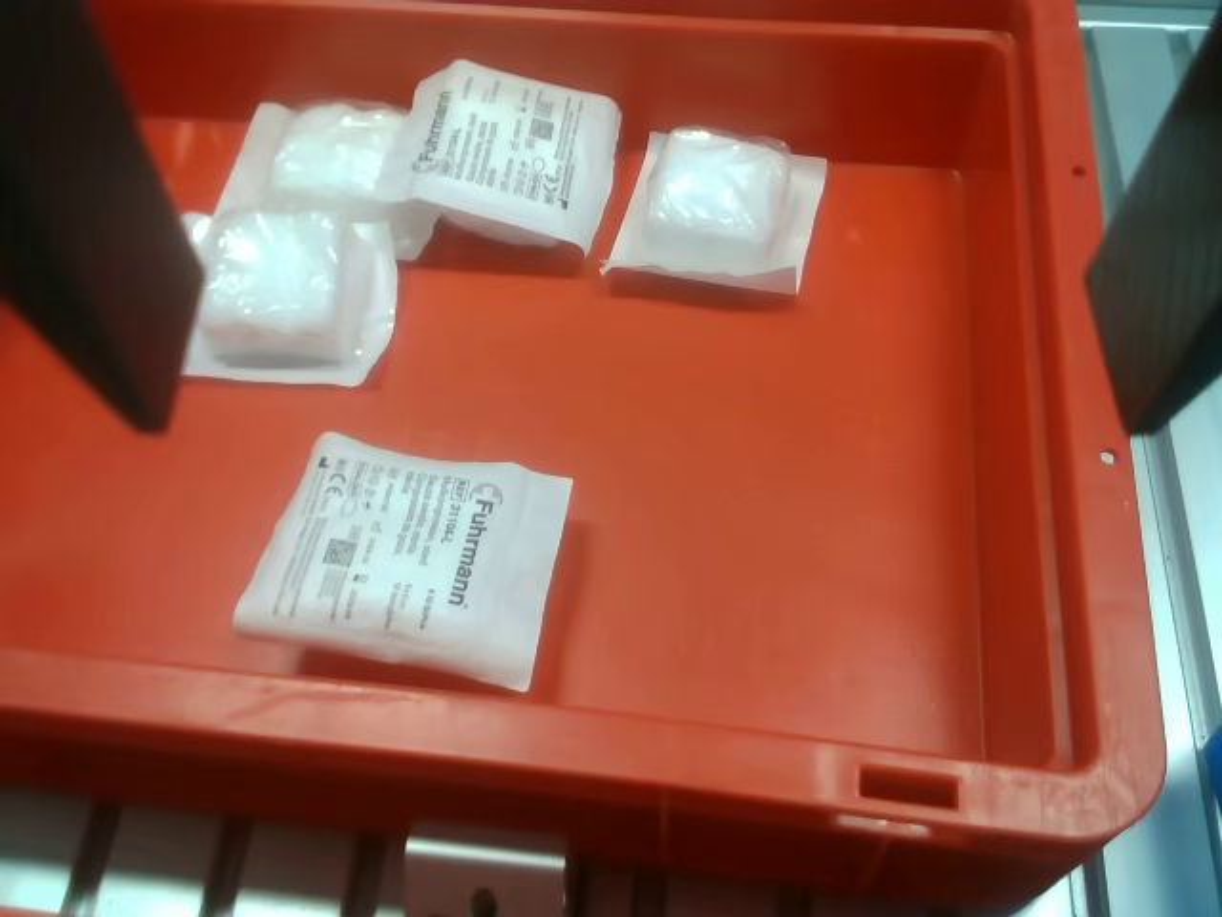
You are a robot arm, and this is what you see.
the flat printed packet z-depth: 0.344 m
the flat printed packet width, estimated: 0.084 m
